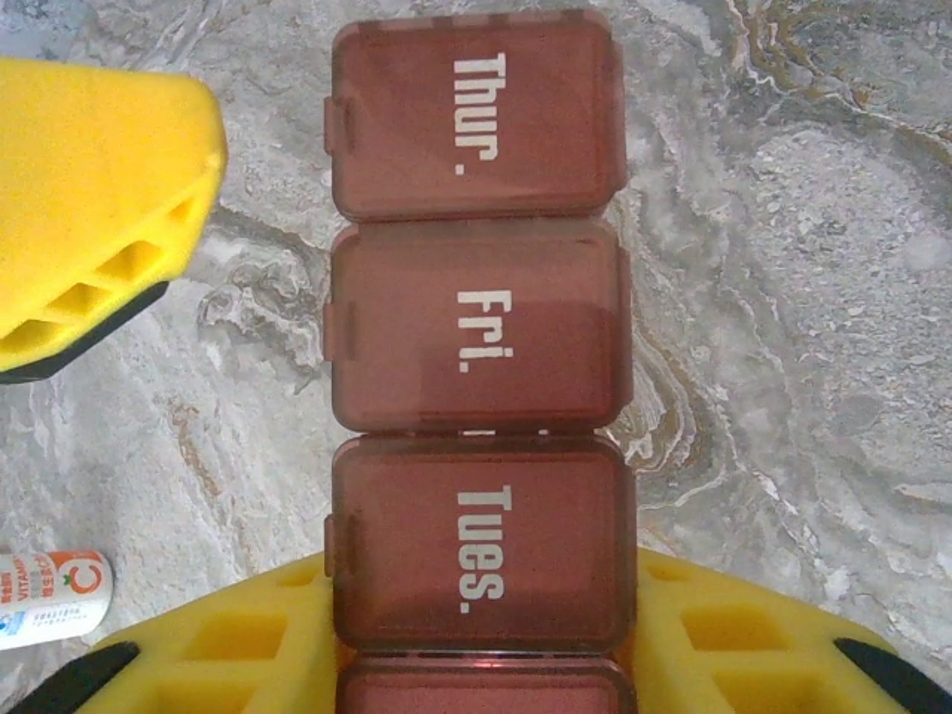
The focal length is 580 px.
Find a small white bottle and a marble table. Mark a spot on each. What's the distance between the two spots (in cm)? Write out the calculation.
Small white bottle: pixel (45, 592), depth ≈ 28.2 cm
Marble table: pixel (803, 298), depth ≈ 19.3 cm
Difference in the image plane ≈ 34.8 cm
Depth difference = 28.2 − 19.3 = 8.9 cm
Total distance = √(difference in the image plane² + depth difference²) = √(34.8² + 8.9²) = 35.9 cm
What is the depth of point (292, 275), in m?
0.30
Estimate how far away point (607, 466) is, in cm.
7.4
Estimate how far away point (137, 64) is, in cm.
43.4
